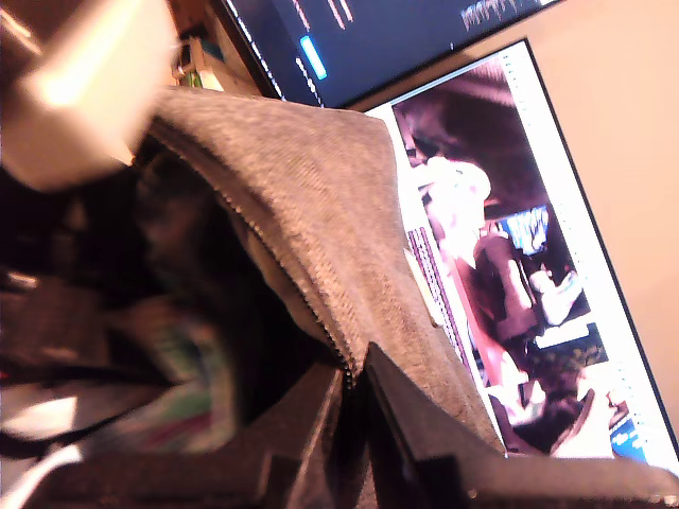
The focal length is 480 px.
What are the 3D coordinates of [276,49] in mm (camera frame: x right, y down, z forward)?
(-84, -249, 577)

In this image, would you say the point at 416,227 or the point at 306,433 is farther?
the point at 416,227

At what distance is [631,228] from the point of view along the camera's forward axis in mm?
550

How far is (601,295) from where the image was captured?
52.2 centimetres

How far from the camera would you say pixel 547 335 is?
53.6 cm

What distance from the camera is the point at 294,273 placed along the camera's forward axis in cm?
10.7

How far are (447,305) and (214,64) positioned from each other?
0.45 meters

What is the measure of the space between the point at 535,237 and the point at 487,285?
0.08 m

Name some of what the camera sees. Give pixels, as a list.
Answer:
- socks (186, 397)

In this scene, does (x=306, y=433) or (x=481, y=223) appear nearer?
(x=306, y=433)

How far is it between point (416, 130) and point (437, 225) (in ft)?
0.39

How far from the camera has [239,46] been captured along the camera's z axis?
58.2 centimetres

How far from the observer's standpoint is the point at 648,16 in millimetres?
540

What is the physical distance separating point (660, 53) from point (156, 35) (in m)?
0.60

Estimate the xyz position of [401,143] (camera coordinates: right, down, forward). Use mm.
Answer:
(67, -139, 587)

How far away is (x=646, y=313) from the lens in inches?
21.62

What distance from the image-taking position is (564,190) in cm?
53.8

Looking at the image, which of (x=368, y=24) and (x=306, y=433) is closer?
(x=306, y=433)
